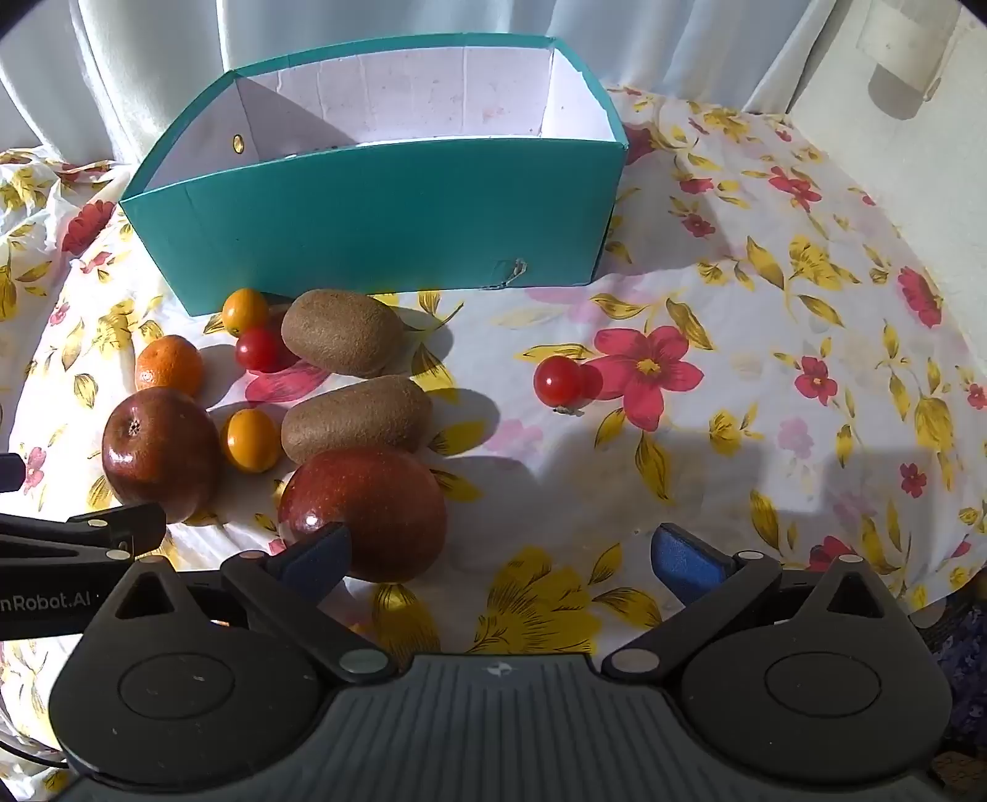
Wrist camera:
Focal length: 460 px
Is the cherry tomato at 556,374 nearer to the camera than the teal box, or the other way round? teal box
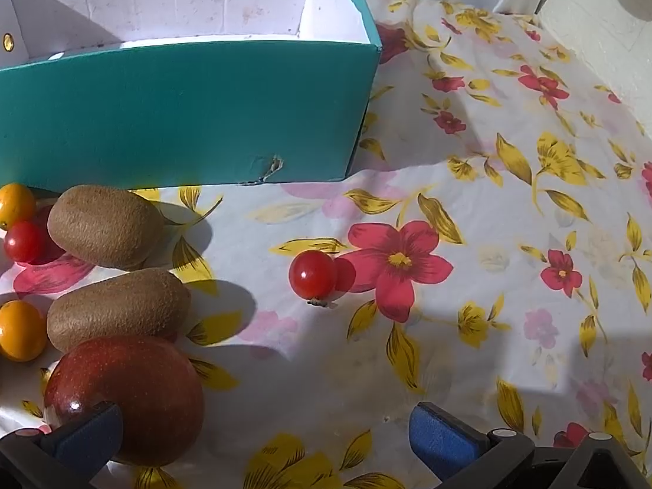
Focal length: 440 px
Is the cherry tomato at 312,273 nearer to the camera than the teal box, or the other way round? teal box
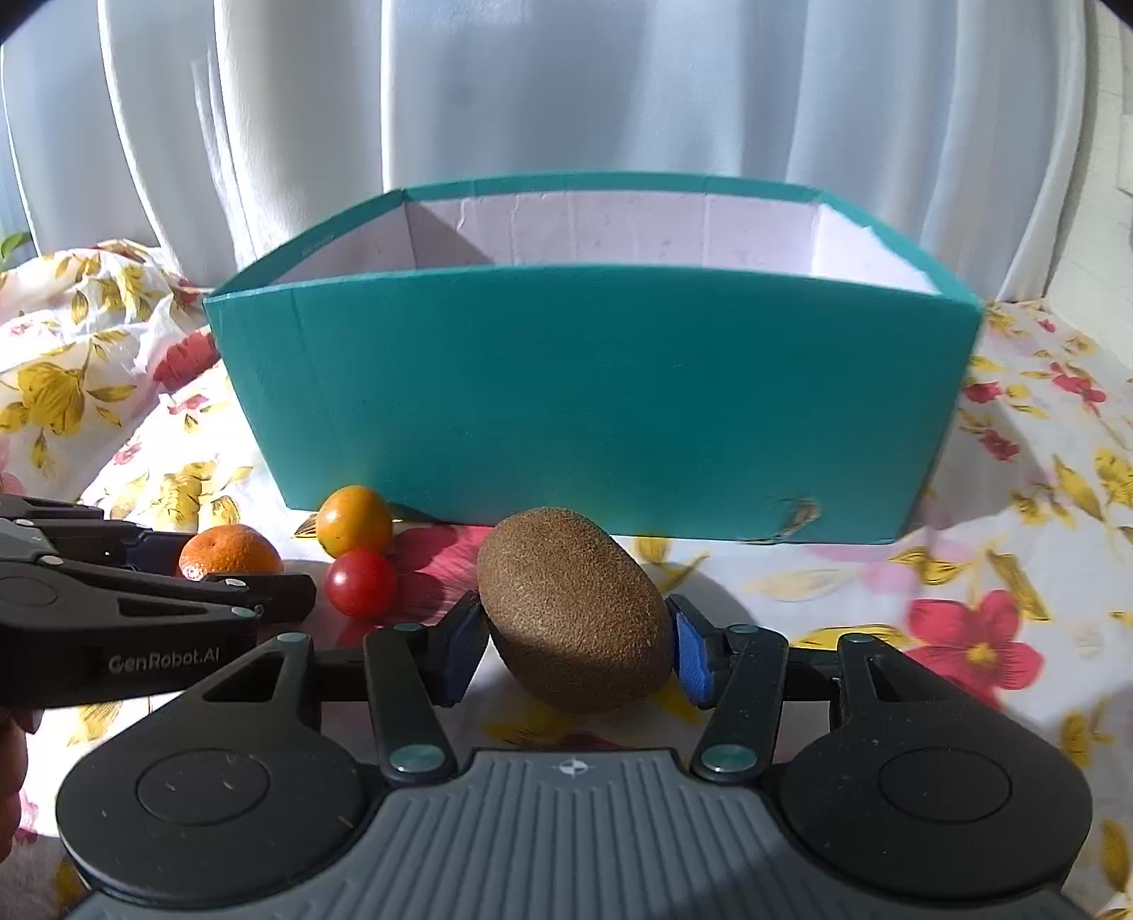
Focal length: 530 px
Is the kiwi nearer to the camera than the floral cloth at 1005,589, or the other way round? kiwi
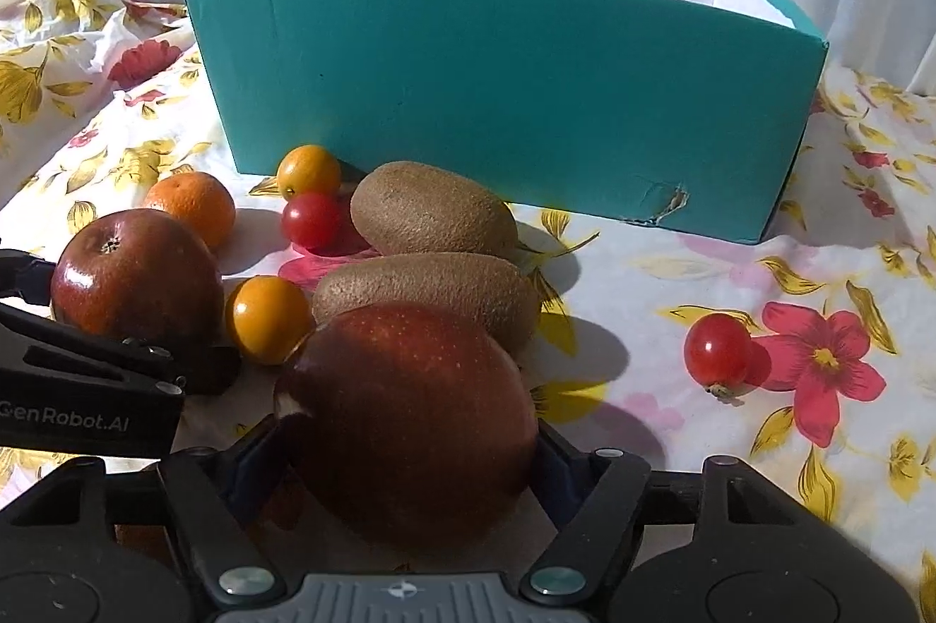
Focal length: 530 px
Is the red apple at 409,422 nearer to the camera than the cherry tomato at 311,218, or the other way round? red apple
